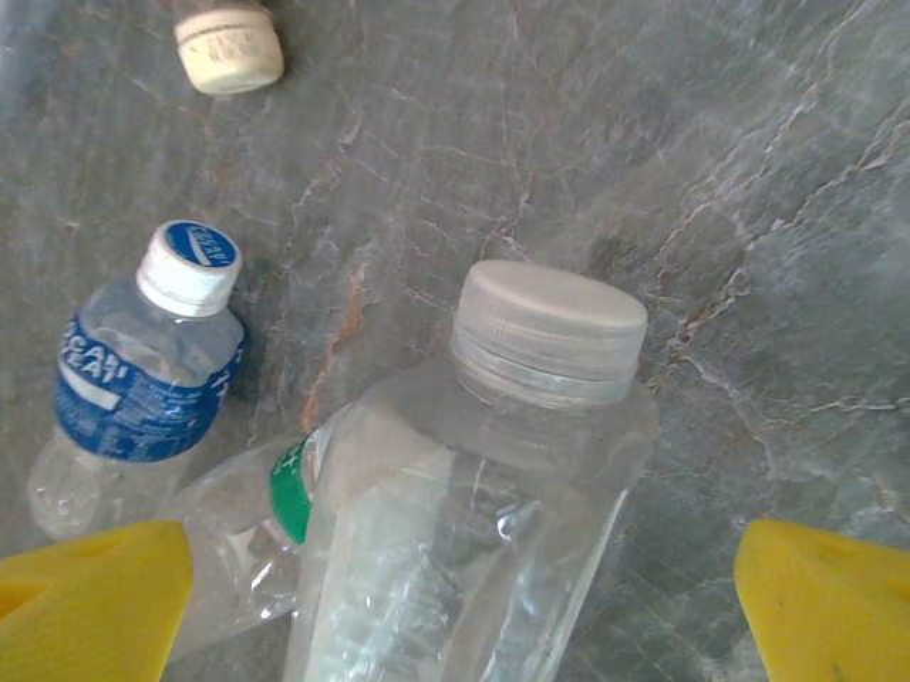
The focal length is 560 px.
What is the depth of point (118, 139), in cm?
26.2
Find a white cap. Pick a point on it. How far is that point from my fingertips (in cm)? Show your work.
Where the fingertips would meet: at (462, 545), depth ≈ 9.3 cm
White cap: at (188, 273), depth ≈ 18.8 cm
Ahead = object depth − fingertip depth = 18.8 − 9.3 = 9.5 cm
Right of the fingertips ≈ -9.3 cm
Down from the fingertips ≈ -5.7 cm
Total distance = √(ahead² + right² + down²) = √(9.5² + (-9.3)² + (-5.7)²) = 14.5 cm
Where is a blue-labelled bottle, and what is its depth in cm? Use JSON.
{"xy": [150, 351], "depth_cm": 19.7}
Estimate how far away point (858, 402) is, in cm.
13.3
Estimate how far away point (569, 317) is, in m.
0.10
